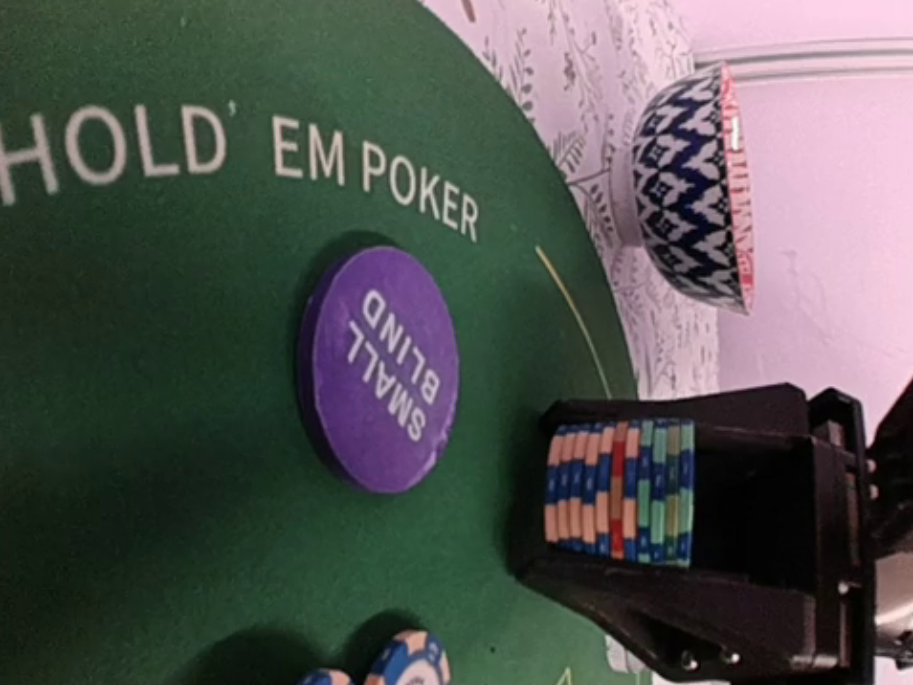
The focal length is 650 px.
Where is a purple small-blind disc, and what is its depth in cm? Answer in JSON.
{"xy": [381, 364], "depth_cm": 11.8}
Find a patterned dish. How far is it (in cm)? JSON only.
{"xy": [691, 161], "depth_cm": 22.5}
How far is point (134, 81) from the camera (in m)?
0.071
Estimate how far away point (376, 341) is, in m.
0.116
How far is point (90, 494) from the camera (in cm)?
6.9
